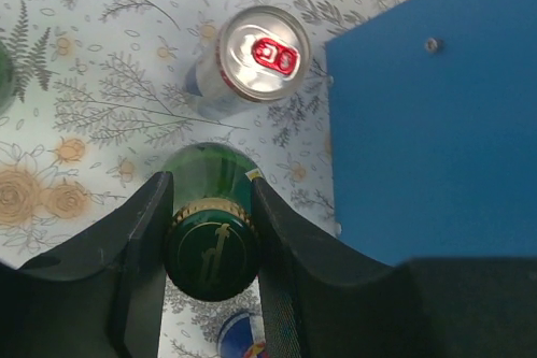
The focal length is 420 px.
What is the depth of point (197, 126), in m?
0.349
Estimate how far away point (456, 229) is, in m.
0.234
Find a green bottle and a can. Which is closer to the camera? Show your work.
Green bottle: at (211, 245), depth ≈ 11.0 cm
Can: at (256, 63), depth ≈ 22.3 cm
Comparison: 11.0 < 22.3
Closer: green bottle
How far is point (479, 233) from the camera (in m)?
0.218
